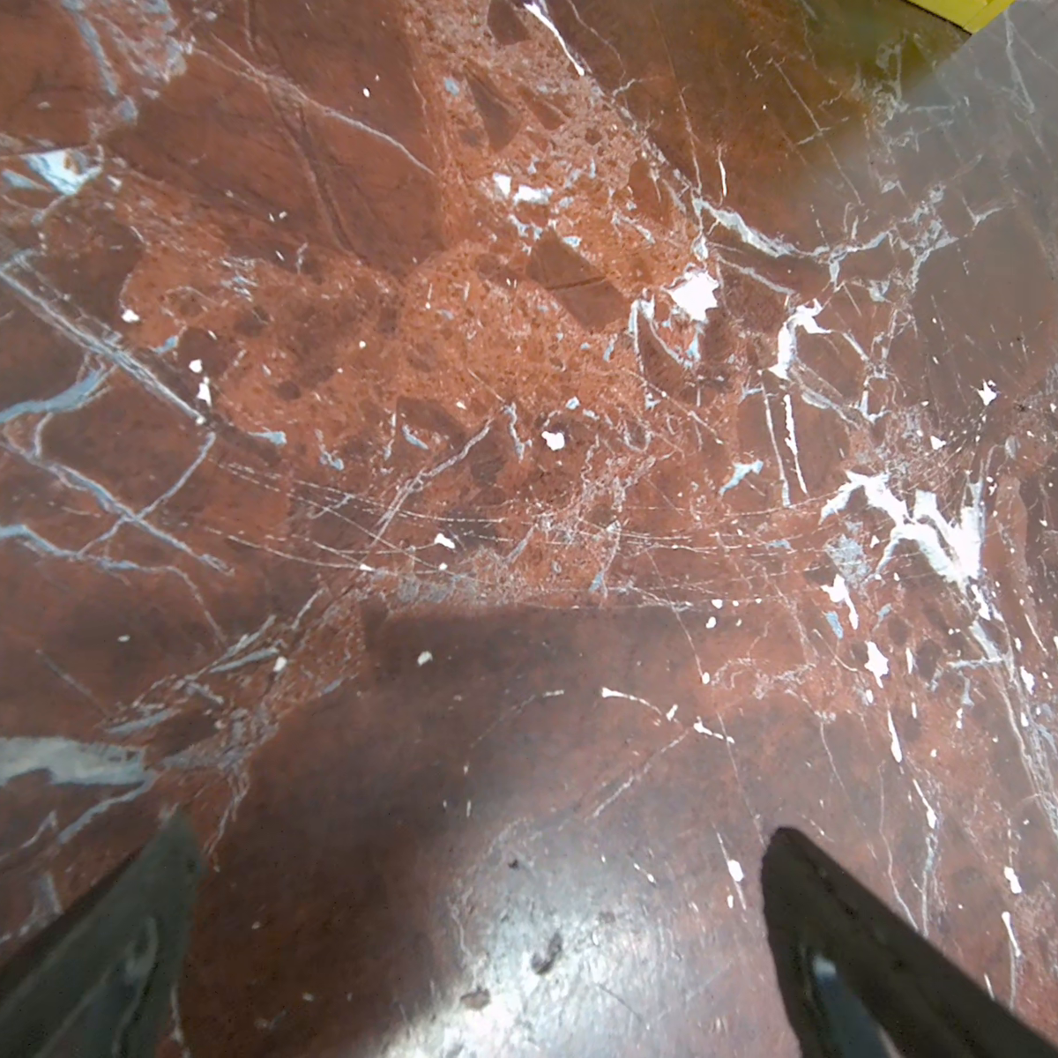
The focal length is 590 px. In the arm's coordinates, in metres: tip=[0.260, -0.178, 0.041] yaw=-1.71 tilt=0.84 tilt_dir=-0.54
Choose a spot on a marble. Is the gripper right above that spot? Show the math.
Marble: at (499, 450)
Spot straight below the gripper: (412, 827)
Error right in the image ≈ 0.021 m
Error up in the image ≈ 0.082 m
Image right, in the arm's axes = (cos(yaw), sin(yaw)) = (cos(-1.71), sin(-1.71)) = (-0.139, -0.990)
Image up, in the arm's axes = (-sin(yaw), cos(yaw)) = (0.990, -0.139)
Move = error right × image right + error up × image up = 0.021 × (-0.139, -0.990) + 0.082 × (0.990, -0.139) = (0.078, -0.032) m
Goal = tip + move = (0.260, -0.178) + (0.078, -0.032) = (0.338, -0.210) m
Distance to move = √(0.078² + (-0.032)²) = 0.084 m
Lined up (within 0.02 m)? 0.084 ≥ 0.02, so no
